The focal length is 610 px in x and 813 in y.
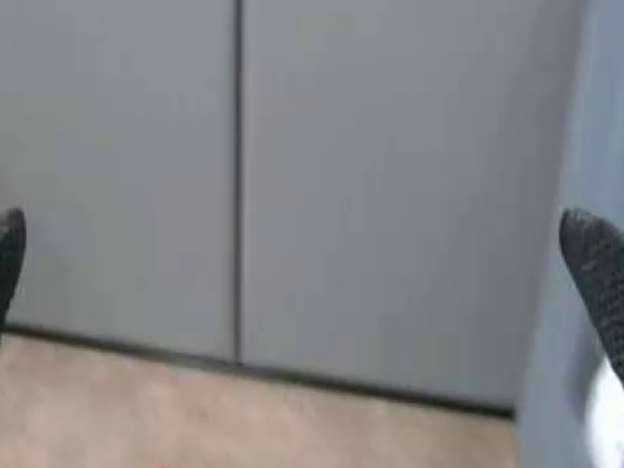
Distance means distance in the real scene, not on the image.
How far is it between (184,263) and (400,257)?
31.9 cm

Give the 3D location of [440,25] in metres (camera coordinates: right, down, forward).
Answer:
(0.151, -0.186, 0.747)

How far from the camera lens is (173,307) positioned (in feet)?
3.116

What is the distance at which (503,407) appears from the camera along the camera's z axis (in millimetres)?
933

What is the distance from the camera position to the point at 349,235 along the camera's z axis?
0.866 meters

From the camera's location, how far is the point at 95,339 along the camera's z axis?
988mm

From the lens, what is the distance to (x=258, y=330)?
3.107 ft

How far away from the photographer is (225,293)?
0.928m

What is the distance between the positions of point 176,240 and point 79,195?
159 mm

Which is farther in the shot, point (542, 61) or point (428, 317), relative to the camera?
point (428, 317)

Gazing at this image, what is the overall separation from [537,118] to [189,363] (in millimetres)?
580

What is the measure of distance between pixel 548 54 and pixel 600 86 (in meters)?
0.163

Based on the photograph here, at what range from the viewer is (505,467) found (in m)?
0.899

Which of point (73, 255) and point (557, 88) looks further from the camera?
point (73, 255)

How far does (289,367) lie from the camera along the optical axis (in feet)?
3.155

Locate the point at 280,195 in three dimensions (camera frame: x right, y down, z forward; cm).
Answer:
(-4.5, -4.0, 85.7)

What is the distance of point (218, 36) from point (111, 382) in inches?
17.77

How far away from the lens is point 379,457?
89.7cm

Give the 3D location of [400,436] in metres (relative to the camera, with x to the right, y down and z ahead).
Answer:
(0.129, 0.225, 0.934)

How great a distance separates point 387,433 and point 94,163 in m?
0.530
